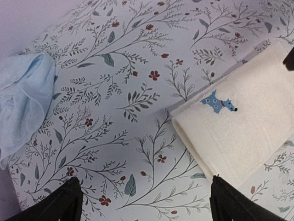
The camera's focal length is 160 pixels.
How big is the sideways gap from the hand to the light blue towel at (23,99), and which way in centimetres? Answer: 26.9 cm to the left, more or less.
Need depth of the light blue towel at (23,99) from the camera. In centimetres, please. Answer: Close to 27.1 cm.
